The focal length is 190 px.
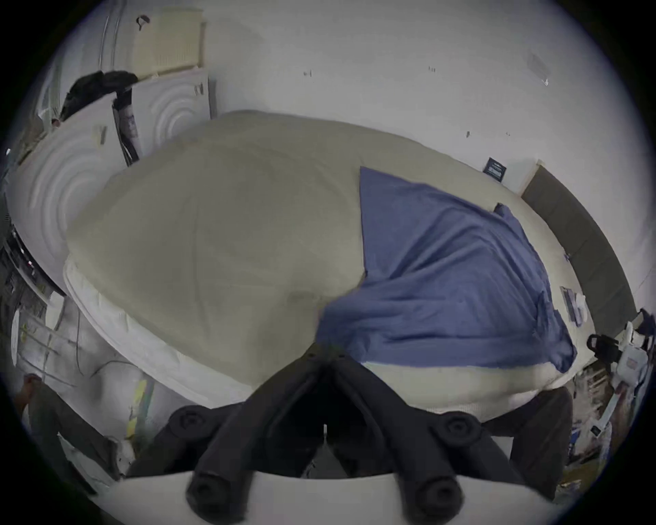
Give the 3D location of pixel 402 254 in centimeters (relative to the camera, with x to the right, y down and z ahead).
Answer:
(11.7, -1.5, 29.1)

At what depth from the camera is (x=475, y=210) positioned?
396 millimetres

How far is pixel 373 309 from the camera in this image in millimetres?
233

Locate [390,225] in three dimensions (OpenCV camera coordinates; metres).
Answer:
(0.109, -0.067, 0.326)

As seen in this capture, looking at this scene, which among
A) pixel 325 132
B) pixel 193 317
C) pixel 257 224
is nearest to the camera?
pixel 193 317

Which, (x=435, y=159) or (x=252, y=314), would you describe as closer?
(x=252, y=314)

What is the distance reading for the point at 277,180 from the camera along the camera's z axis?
36.9 centimetres

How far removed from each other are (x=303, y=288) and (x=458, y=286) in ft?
0.79

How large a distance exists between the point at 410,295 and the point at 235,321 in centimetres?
22.6

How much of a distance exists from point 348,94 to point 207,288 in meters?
1.12

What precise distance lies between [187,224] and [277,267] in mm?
187

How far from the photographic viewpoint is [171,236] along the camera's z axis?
24.9cm

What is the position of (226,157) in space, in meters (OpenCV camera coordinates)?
(-0.271, -0.282, 0.421)

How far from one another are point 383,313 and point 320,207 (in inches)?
8.06

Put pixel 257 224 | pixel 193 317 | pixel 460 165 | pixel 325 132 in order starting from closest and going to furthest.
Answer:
pixel 193 317 → pixel 257 224 → pixel 325 132 → pixel 460 165

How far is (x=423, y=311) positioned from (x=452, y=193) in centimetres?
44.8

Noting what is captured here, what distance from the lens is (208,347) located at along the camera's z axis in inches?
7.10

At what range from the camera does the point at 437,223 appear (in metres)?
0.35

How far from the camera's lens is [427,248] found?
0.30 m

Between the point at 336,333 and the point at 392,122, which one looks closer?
the point at 336,333

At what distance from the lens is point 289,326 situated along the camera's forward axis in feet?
0.69

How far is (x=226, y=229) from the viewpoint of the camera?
272mm

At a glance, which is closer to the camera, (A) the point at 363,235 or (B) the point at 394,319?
(B) the point at 394,319
